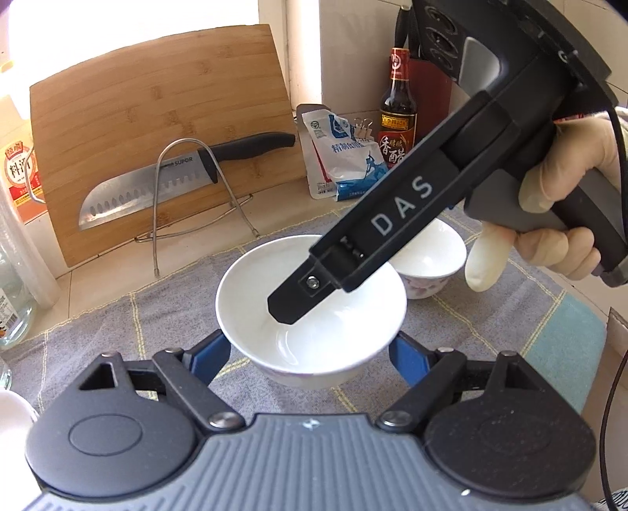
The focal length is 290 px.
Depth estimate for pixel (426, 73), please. 40.3 cm
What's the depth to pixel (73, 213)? 25.5 cm
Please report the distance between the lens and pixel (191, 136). 31.3 cm
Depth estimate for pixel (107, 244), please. 28.7 cm
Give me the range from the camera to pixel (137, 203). 29.4 cm
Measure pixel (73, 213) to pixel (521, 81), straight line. 39.9 cm
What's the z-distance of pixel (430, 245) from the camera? 31.4 cm
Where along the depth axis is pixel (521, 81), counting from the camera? 6.7 cm
